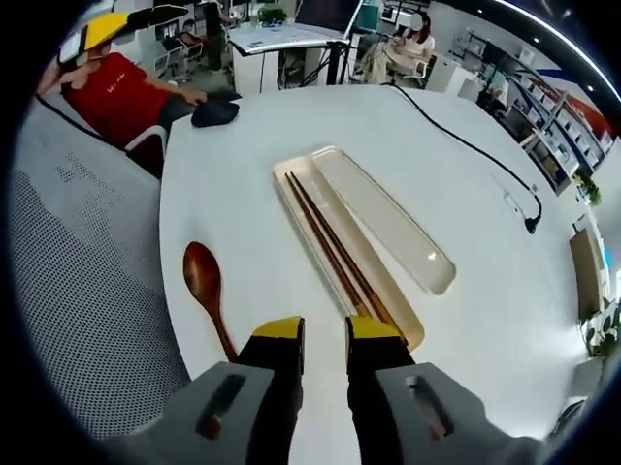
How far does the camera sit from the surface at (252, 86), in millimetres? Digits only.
1559
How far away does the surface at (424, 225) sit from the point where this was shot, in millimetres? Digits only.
235
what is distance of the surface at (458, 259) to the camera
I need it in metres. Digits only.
0.215
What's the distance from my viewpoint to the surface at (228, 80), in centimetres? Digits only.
206.5
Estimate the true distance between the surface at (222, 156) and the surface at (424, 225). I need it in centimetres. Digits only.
29.5
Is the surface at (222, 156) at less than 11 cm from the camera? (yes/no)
No.
